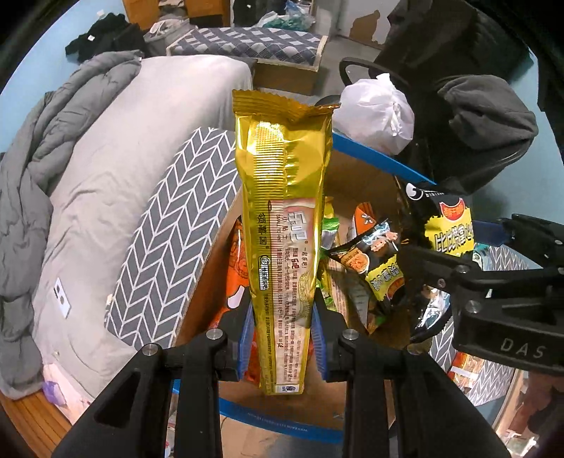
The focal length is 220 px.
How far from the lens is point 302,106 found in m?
0.07

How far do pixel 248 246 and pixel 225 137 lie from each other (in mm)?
306

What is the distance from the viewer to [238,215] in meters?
0.20

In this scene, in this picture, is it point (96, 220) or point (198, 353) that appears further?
point (96, 220)

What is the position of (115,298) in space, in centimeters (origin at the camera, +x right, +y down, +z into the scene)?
(-24.4, 8.9, 24.1)

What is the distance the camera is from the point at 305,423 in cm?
15.2

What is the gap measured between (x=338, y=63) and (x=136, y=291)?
7.181ft

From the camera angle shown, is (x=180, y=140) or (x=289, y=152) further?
(x=180, y=140)

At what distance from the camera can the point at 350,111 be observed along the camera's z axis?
487mm

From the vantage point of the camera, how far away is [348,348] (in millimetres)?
71

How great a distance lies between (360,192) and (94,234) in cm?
75.9

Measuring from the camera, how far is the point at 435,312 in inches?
4.10

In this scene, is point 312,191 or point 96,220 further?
point 96,220

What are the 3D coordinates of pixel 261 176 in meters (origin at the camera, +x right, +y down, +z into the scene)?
(-0.007, -0.022, 0.077)

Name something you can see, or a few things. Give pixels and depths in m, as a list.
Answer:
- black bag (444, 222): 0.122 m
- long gold packet (286, 226): 0.084 m
- bed (116, 141): 0.607 m
- black-and-yellow bag (374, 264): 0.192 m
- green packet (330, 233): 0.225 m

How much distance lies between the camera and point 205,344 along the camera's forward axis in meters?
0.07

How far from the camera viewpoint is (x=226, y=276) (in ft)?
0.66

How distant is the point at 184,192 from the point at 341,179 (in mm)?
229
